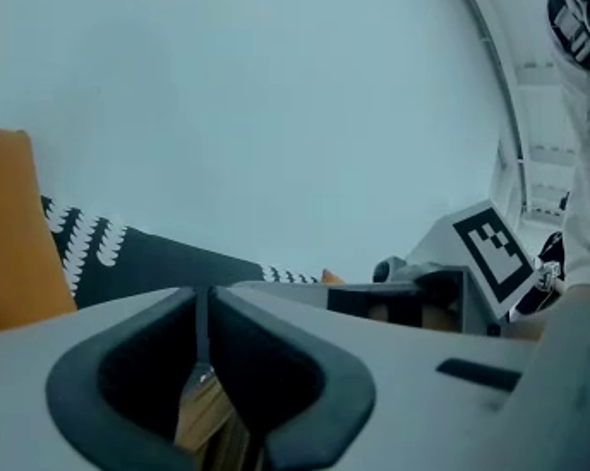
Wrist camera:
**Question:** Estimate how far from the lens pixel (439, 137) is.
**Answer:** 141.2 cm

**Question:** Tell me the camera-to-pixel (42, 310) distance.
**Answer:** 27.1 cm

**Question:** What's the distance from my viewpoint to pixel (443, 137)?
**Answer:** 144.1 cm

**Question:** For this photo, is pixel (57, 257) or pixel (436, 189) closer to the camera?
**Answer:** pixel (57, 257)

